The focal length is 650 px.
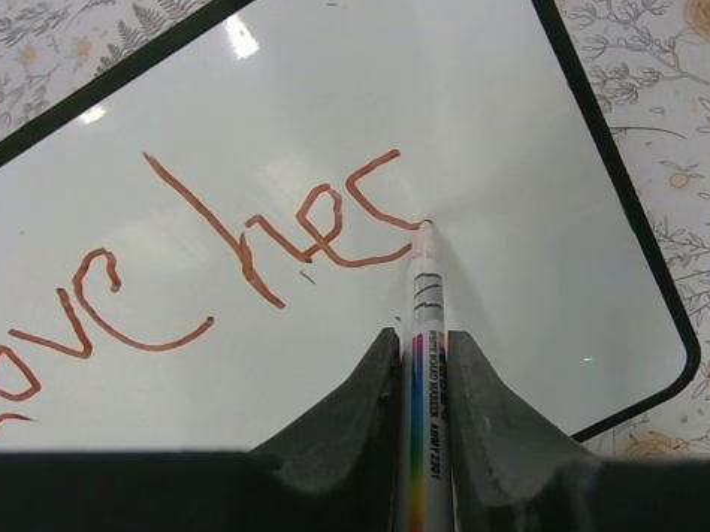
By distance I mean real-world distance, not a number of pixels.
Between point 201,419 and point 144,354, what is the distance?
0.110 feet

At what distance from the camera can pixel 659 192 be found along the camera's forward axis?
30.5 centimetres

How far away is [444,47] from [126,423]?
17.6cm

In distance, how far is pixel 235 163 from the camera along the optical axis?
197mm

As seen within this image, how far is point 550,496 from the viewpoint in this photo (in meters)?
0.039

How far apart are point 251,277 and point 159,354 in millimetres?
46

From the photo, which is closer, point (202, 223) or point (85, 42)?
point (202, 223)

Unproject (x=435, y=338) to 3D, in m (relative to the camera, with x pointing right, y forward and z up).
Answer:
(0.018, 0.143, -0.016)

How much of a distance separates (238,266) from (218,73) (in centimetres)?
6.1

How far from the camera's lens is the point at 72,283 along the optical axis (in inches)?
8.60

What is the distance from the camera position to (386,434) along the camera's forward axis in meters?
0.092

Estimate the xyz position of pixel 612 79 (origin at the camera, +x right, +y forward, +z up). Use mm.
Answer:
(139, 335, 101)

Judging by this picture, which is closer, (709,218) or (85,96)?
(85,96)

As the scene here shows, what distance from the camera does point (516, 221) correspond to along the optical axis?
0.648 ft

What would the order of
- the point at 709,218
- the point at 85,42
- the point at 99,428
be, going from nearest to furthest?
1. the point at 99,428
2. the point at 709,218
3. the point at 85,42

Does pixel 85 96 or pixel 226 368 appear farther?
pixel 226 368

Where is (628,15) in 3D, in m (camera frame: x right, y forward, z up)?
(0.152, 0.343, 0.139)

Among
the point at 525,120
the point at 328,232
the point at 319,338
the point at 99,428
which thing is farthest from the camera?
the point at 99,428

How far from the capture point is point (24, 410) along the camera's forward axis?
24.5cm

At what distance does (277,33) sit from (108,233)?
82mm

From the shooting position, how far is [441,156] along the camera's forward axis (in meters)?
0.190

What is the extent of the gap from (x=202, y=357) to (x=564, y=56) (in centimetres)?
15.4

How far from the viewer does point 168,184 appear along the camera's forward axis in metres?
0.201
